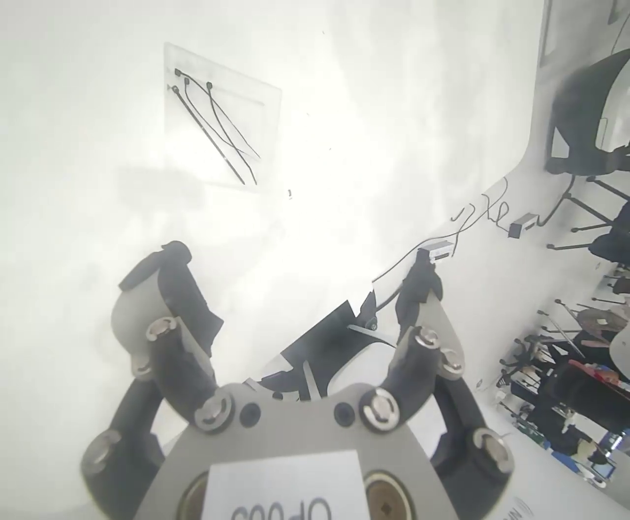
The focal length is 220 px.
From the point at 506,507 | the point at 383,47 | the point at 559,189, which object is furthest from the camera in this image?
the point at 559,189

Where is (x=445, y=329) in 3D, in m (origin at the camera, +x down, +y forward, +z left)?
(0.029, 0.090, -0.058)

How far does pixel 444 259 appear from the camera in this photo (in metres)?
1.606

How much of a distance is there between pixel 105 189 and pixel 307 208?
210mm

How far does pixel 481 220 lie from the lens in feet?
5.351

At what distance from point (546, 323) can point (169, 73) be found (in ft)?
14.857

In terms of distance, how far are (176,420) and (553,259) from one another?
11.978ft

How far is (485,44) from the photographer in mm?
332

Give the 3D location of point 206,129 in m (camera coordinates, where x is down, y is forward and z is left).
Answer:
(-0.129, 0.221, 0.097)

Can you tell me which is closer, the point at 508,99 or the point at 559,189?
the point at 508,99

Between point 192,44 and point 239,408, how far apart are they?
28.3cm

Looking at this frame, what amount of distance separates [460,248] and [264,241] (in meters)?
1.836

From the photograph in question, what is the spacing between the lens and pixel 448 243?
5.053 feet

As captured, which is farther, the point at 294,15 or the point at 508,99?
the point at 508,99

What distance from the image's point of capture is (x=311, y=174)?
11.09 inches

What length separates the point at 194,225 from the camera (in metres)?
0.244

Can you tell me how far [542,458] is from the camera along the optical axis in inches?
9.39

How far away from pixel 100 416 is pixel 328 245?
0.360 m

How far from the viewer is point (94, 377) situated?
0.251 meters

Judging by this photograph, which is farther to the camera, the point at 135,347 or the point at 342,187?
the point at 342,187

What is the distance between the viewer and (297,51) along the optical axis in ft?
0.764

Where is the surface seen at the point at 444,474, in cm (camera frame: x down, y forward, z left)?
(6.2, 6.2, -4.0)

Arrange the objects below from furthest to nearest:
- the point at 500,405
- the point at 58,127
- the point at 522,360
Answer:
the point at 500,405, the point at 522,360, the point at 58,127
